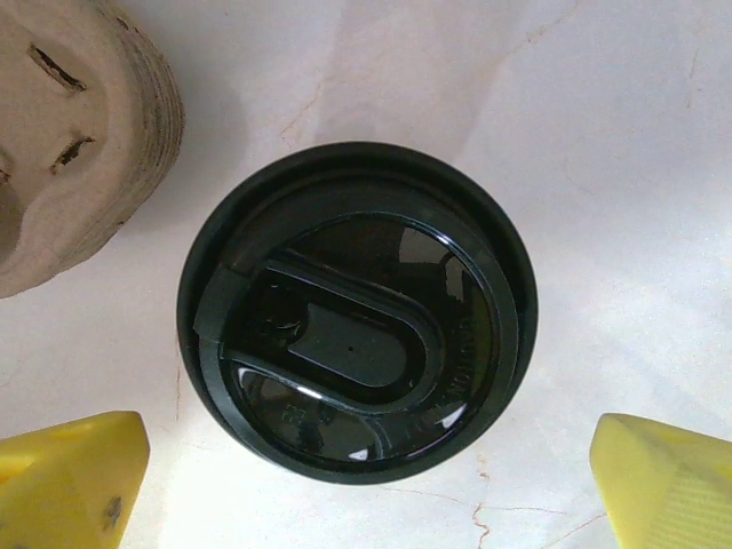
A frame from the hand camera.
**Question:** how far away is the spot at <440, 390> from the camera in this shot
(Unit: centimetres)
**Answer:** Roughly 10.3 centimeters from the viewpoint.

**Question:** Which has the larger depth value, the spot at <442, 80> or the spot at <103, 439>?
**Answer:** The spot at <442, 80>, it's more distant.

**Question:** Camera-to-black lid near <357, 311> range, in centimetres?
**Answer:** That's 9.6 centimeters.

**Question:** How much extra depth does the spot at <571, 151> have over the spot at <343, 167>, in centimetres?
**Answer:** About 11.0 centimeters.

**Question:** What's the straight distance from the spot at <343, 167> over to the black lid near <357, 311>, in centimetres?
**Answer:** approx 3.2 centimeters

